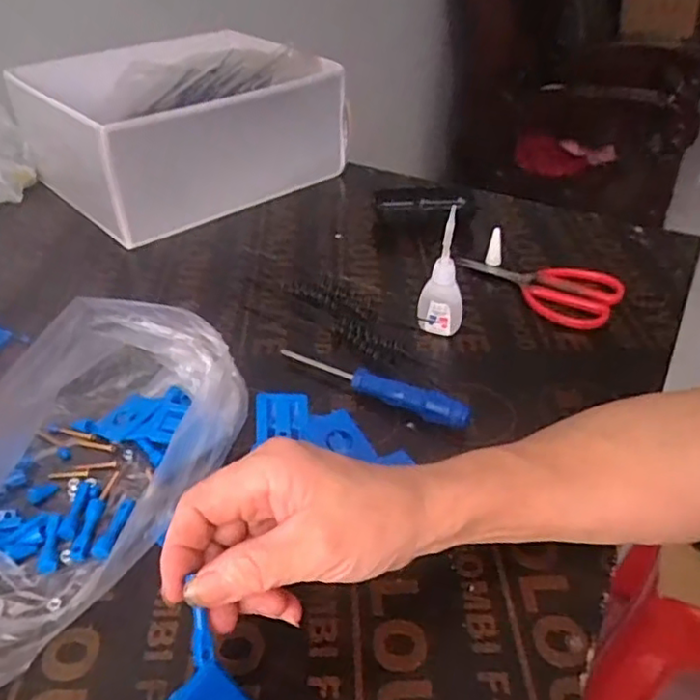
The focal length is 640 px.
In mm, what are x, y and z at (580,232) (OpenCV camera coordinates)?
(236, -120, 653)

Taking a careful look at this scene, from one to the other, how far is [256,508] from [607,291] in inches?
15.82

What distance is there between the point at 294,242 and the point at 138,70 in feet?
0.985

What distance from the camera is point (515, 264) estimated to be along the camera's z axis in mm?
604

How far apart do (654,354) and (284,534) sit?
35.3 centimetres

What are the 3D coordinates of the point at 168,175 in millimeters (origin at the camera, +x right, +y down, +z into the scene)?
(-179, -172, 628)

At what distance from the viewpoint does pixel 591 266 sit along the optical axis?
1.985 ft

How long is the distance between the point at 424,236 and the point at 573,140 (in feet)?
4.796

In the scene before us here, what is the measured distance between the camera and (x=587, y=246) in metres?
0.631

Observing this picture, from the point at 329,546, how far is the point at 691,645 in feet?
2.129

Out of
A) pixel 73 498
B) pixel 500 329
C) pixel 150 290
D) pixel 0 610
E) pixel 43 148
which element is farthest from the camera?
pixel 43 148

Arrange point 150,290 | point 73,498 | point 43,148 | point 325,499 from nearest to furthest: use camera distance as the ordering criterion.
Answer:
1. point 325,499
2. point 73,498
3. point 150,290
4. point 43,148

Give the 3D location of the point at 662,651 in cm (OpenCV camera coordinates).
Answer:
(36.7, 35.4, 74.1)

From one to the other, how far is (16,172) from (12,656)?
58.5 cm

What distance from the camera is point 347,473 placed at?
0.288 metres

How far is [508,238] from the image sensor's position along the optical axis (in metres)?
0.635

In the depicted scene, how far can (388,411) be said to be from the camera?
17.77 inches

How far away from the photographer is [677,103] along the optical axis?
1.789m

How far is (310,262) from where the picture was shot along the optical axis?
61.6 cm

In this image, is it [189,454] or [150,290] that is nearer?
[189,454]

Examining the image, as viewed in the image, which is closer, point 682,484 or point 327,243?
point 682,484

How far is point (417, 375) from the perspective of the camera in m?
0.483

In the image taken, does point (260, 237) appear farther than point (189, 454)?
Yes
